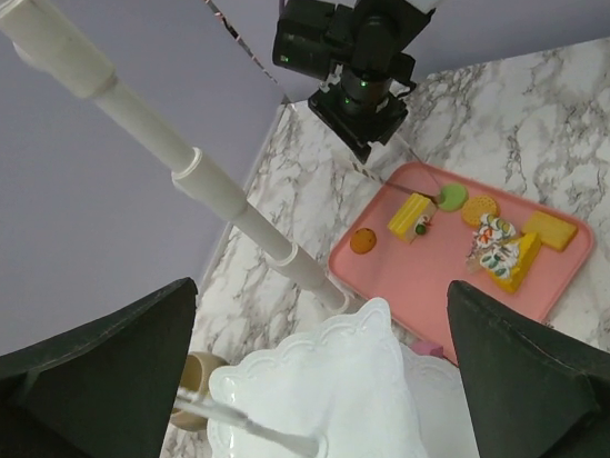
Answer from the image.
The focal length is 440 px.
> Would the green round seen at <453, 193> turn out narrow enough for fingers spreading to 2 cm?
No
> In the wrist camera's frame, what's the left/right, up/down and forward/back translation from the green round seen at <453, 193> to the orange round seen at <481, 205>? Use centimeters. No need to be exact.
3 cm right, 2 cm down and 4 cm back
